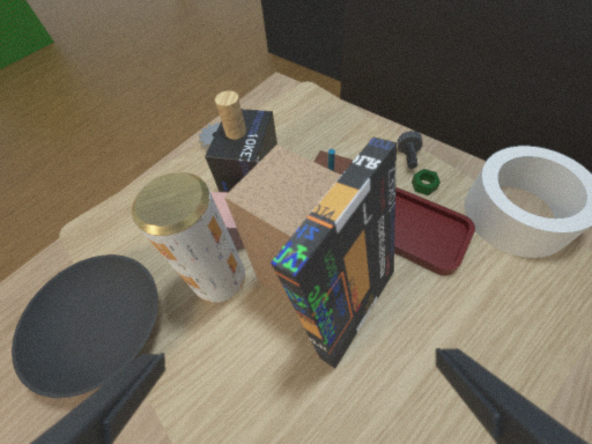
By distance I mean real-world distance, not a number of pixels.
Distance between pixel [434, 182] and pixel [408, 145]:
5.7 cm
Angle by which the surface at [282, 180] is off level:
0 degrees
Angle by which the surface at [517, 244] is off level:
90 degrees
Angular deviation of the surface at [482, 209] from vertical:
0 degrees
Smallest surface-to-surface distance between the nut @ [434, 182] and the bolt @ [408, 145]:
0.6 cm
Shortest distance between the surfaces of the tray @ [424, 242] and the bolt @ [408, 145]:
3.5 cm
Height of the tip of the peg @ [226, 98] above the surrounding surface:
4.0 cm
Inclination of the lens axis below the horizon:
57 degrees
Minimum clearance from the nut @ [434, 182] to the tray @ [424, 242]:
1.4 cm
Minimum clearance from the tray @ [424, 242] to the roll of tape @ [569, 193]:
0.5 cm
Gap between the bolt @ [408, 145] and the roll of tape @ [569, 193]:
6.1 cm
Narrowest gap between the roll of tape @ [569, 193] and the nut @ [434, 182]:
3.1 cm
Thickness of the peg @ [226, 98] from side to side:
2.1 cm
